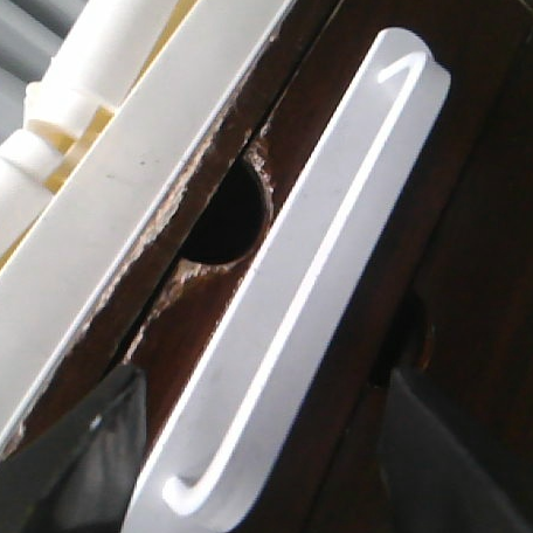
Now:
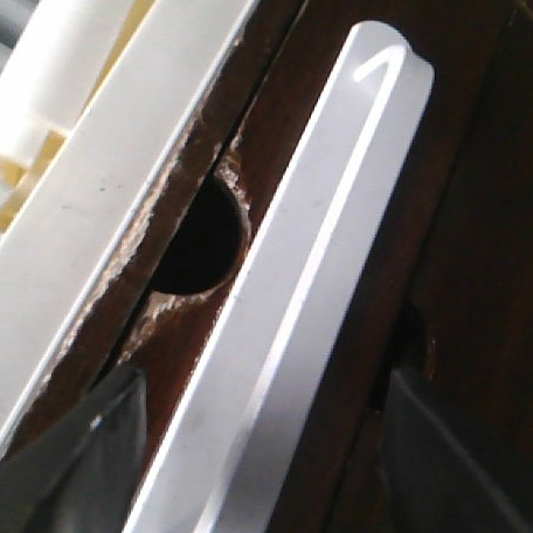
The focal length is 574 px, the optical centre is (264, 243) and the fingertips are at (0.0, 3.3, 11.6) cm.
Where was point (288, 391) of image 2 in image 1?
[297, 357]
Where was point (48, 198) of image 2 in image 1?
[95, 167]
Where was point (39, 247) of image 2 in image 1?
[84, 209]
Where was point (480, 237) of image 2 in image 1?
[483, 235]
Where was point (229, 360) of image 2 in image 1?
[246, 327]
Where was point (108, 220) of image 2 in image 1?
[146, 191]
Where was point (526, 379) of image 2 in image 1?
[517, 370]
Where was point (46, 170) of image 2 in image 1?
[93, 142]
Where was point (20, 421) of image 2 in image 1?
[59, 363]
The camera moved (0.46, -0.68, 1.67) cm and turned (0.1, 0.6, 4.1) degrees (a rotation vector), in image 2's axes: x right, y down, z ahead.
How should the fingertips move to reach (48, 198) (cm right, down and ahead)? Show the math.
Same point in image 1: (95, 167)
Lens distortion: small
Corrected for the turn = (95, 167) rotated by (-0.1, -0.6, -4.1) degrees = (84, 180)
Disparity in x = 84 - 48 = 36 px
Pixels from centre = 84 - 264 = -180 px
Depth = (focal length × move right - pixels from centre × move ahead) / disparity = (574 × 0.46 - (-180) × 1.67) / 36 = (264.04 - (-300.6)) / 36 = 564.64 / 36 = 15.7 cm
Right of the camera = (x - centre x) × depth / focal length = (48 - 264) × 15.7 / 574 = -5.9 cm
Down from the camera = (y - centre y) × depth / focal length = (198 - 243) × 15.7 / 574 = -1.2 cm
Offset = (right, down, depth) - fingertips = (-5.9, -1.2, 15.7) - (0.0, 3.3, 11.6) = (-5.9, -4.5, 4.1) cm
If I closed now, would that point be between the fingertips? no
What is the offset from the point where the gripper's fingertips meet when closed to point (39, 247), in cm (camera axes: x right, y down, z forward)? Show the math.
Same point in image 1: (84, 209)
Lens distortion: small
Corrected for the turn = (84, 209) rotated by (-0.1, -0.6, -4.1) degrees = (75, 223)
Disparity in x = 75 - 39 = 36 px
Pixels from centre = 75 - 264 = -189 px
Depth = (focal length × move right - pixels from centre × move ahead) / disparity = (574 × 0.46 - (-189) × 1.67) / 36 = (264.04 - (-315.63)) / 36 = 579.67 / 36 = 16.1 cm
Right of the camera = (x - centre x) × depth / focal length = (39 - 264) × 16.1 / 574 = -6.3 cm
Down from the camera = (y - centre y) × depth / focal length = (247 - 243) × 16.1 / 574 = 0.1 cm
Offset = (right, down, depth) - fingertips = (-6.3, 0.1, 16.1) - (0.0, 3.3, 11.6) = (-6.3, -3.2, 4.5) cm
If I closed now, would that point be between the fingertips? no
